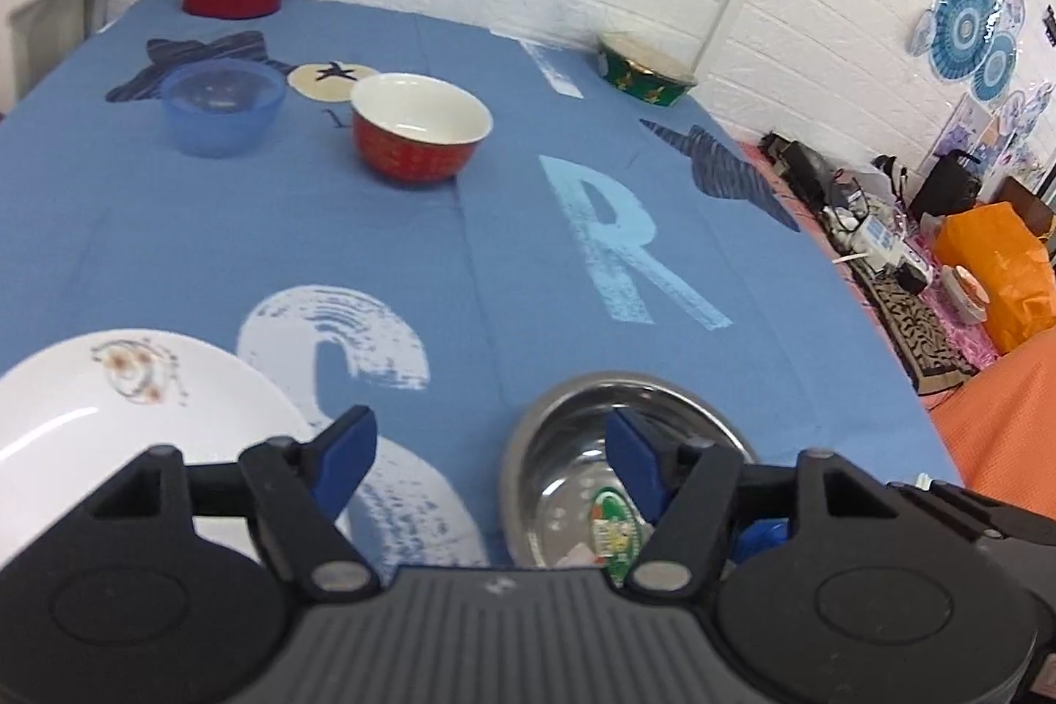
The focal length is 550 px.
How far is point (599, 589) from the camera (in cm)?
5.7
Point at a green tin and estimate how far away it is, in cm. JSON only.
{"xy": [632, 65], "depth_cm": 69.1}
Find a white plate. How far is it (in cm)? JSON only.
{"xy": [89, 400], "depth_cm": 18.0}
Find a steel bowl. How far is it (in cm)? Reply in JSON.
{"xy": [558, 476], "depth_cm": 25.9}
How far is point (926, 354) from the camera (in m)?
0.669
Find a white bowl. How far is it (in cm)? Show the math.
Location: (423, 109)
Endpoints: (350, 93), (492, 124)
Apparent size = √((492 - 350)² + (124 - 93)²) = 145 px
Real size ≈ 10.9 cm
Depth = focal length · real size / apparent size = 550 · 10.9 / 145 = 41.3 cm
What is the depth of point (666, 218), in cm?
49.4
